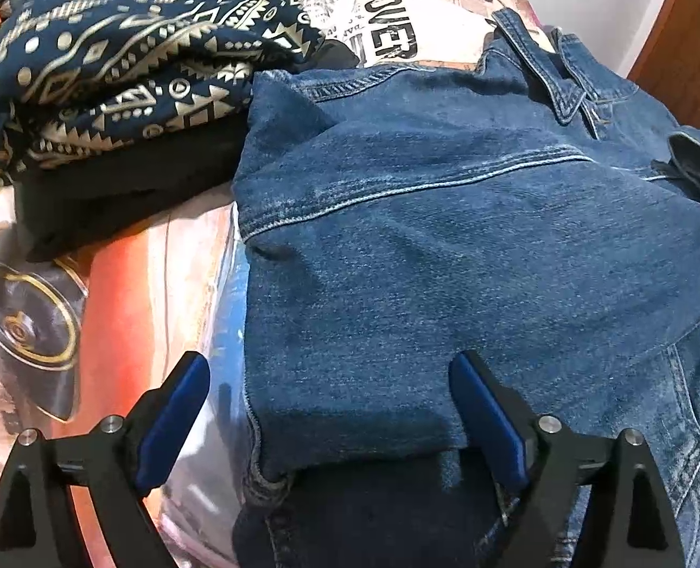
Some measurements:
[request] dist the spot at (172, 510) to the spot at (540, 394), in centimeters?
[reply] about 17.4 centimeters
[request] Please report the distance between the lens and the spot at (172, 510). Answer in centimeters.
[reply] about 12.2 centimeters
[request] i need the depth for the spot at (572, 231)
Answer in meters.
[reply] about 0.120 meters
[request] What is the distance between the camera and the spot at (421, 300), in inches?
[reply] about 4.6 inches
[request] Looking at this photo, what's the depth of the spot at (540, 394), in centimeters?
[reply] about 9.7 centimeters
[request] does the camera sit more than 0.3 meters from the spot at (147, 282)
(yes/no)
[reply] no
